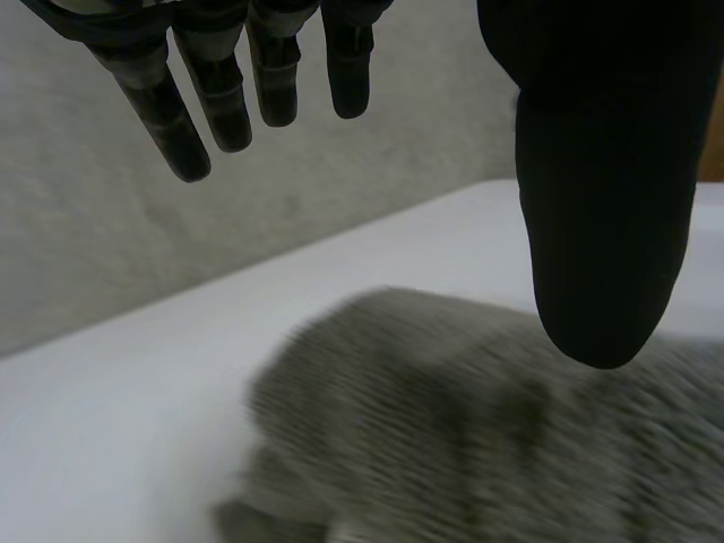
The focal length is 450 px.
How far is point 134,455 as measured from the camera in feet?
1.126

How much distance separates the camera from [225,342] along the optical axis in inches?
18.77

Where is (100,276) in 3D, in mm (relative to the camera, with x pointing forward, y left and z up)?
(558, 333, -2)

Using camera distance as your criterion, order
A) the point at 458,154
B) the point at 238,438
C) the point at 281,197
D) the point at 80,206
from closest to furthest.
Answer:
the point at 238,438
the point at 80,206
the point at 281,197
the point at 458,154

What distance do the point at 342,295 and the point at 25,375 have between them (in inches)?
13.99

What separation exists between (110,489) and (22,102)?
43.0 centimetres

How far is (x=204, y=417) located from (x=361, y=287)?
0.814ft

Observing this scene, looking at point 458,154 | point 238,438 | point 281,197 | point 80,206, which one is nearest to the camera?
point 238,438

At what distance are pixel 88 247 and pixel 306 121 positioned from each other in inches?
13.70

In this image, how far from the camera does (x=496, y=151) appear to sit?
3.034ft

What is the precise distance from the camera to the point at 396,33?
738 millimetres

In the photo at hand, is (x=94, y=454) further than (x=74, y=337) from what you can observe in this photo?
No

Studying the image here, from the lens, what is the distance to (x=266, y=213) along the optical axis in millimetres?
669

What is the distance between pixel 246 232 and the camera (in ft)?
2.153

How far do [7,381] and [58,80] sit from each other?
1.106 feet

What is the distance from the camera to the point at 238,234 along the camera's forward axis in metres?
0.650

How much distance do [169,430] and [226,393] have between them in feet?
0.183

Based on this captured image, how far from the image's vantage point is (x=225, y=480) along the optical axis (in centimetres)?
31.2

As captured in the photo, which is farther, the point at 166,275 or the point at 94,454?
the point at 166,275

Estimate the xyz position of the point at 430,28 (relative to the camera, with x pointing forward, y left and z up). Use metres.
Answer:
(0.774, -0.118, 0.433)

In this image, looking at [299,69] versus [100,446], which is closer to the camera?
[100,446]

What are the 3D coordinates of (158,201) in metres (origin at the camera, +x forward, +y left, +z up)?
(0.582, 0.269, 0.097)

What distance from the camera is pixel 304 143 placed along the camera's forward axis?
2.239 ft
